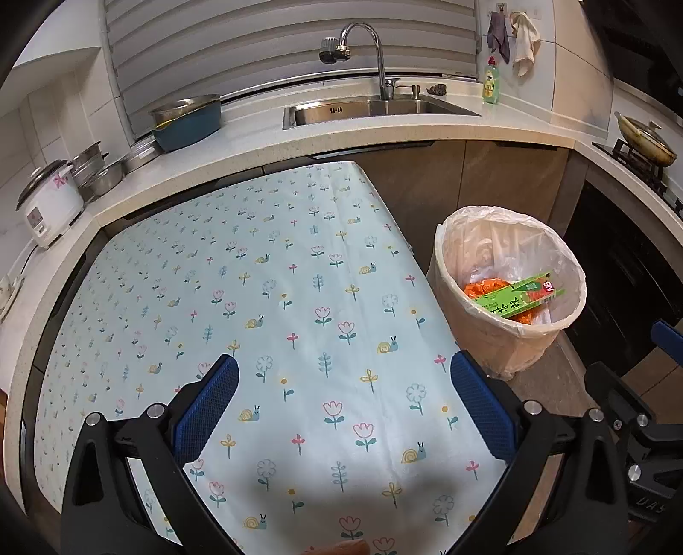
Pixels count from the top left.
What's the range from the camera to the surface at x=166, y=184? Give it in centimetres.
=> Close to 47.7 cm.
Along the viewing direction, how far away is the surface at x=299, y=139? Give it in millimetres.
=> Somewhere near 488 mm.
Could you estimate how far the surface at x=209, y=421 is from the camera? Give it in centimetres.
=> Roughly 7.7 cm.
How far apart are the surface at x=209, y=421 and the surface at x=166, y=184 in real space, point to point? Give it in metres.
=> Looks like 0.595 m.
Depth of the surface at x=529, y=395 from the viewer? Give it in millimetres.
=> It's 757 mm away.
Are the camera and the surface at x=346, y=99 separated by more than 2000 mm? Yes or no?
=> no
